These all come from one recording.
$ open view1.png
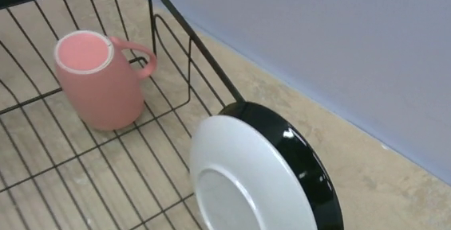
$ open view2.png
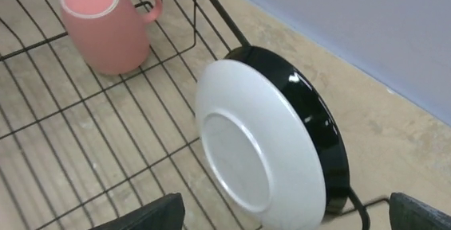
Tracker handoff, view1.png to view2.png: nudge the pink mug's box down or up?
Up.
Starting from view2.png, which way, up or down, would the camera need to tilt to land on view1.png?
Up.
